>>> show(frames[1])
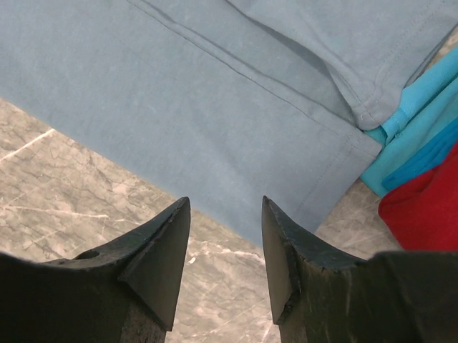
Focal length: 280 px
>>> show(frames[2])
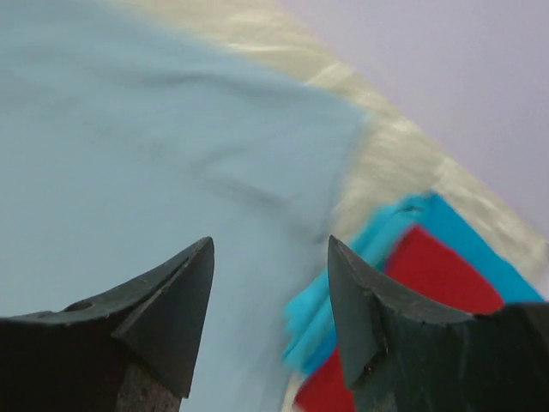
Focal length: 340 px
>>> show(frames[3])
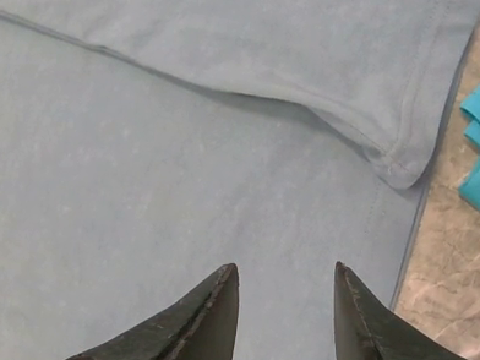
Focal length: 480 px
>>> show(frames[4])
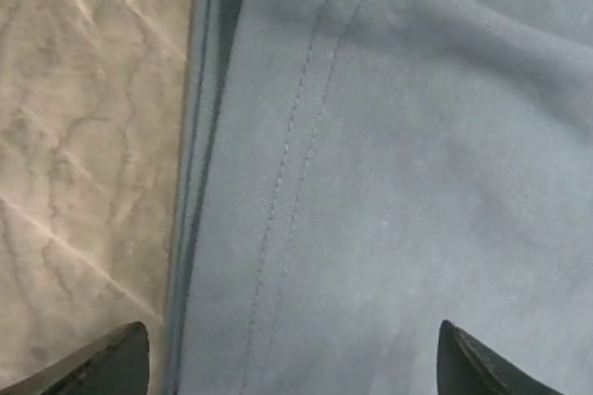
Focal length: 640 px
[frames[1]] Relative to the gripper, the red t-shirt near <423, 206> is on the right.
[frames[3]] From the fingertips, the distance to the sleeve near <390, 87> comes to 0.145 m.
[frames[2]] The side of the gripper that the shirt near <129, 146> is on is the left.
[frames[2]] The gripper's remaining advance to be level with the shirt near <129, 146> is 0.143 m.
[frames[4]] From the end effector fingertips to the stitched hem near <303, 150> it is 0.046 m.
